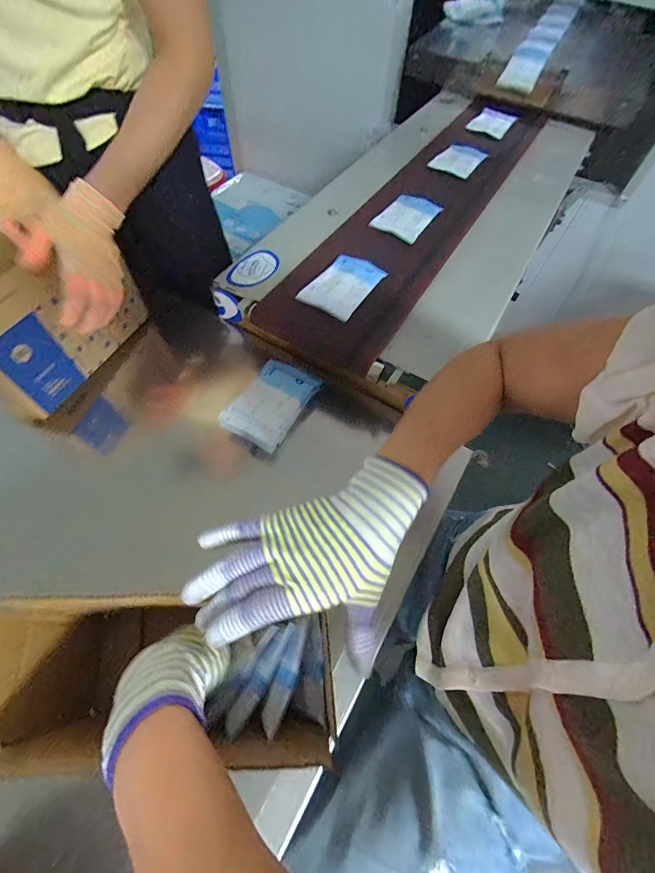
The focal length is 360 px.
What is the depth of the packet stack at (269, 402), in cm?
53.2
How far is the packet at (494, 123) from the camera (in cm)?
90.3
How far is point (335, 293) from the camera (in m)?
0.548
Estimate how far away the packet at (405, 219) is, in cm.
65.8
